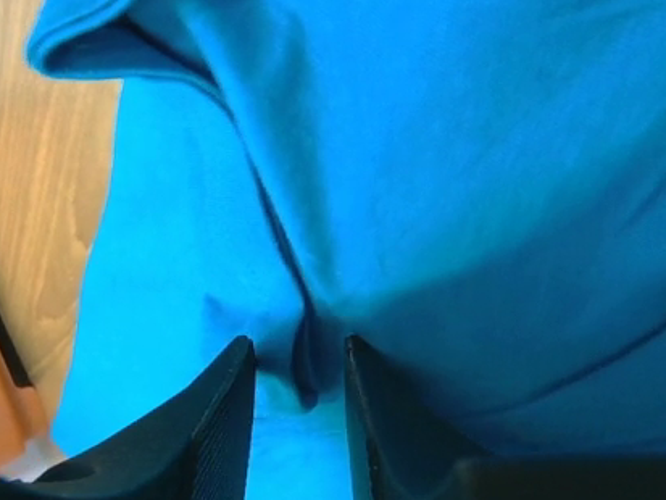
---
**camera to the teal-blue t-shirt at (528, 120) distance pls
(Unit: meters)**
0.097

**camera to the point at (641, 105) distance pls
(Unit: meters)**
0.085

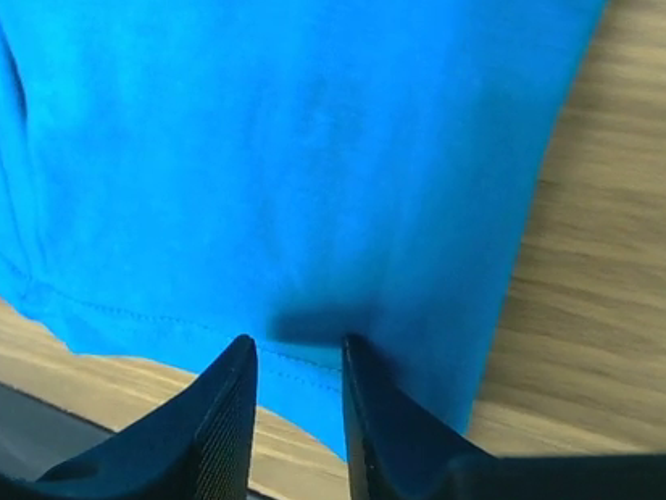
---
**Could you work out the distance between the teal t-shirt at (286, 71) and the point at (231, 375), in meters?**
0.056

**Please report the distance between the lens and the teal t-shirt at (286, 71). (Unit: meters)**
0.112

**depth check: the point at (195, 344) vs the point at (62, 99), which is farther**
point at (195, 344)

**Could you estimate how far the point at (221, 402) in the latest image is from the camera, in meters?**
0.102

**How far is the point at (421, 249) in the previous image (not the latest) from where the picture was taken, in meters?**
0.123

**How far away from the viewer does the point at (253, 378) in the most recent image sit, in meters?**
0.140

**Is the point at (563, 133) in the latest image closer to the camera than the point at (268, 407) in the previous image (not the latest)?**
Yes

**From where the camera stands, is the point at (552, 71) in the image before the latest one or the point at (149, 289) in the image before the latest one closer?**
point at (552, 71) in the image before the latest one

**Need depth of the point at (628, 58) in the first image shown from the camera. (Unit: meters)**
0.084

